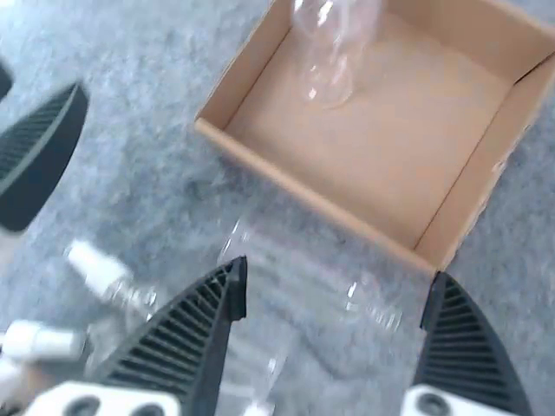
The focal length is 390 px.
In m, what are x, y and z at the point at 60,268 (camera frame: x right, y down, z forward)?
(-0.151, 0.040, 0.263)

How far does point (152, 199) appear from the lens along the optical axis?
0.883 feet

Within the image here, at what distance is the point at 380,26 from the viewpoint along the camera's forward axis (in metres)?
0.284

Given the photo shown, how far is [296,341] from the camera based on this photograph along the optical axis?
0.822 feet

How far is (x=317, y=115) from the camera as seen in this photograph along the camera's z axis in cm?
27.5

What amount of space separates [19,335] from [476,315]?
10.33 inches

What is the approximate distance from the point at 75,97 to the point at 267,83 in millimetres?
151

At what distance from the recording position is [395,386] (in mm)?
245

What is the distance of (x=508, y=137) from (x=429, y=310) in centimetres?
15.7

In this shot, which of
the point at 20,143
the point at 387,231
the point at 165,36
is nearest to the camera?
the point at 20,143

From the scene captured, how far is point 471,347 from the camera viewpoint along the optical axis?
0.095 meters

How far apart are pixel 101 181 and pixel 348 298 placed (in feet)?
0.612

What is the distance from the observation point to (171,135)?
27.7cm

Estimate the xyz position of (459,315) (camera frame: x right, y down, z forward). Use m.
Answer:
(0.047, 0.029, 0.107)

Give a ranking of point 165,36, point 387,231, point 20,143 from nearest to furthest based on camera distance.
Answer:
point 20,143, point 387,231, point 165,36

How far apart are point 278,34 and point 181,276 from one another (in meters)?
0.177

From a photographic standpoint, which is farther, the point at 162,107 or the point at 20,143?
the point at 162,107

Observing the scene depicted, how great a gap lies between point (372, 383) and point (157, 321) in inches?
7.64

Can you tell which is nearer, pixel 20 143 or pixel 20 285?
pixel 20 143

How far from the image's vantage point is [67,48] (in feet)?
0.956

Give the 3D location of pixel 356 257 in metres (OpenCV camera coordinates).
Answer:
(0.047, 0.032, 0.259)

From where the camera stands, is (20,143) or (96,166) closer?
(20,143)

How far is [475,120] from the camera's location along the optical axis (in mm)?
271
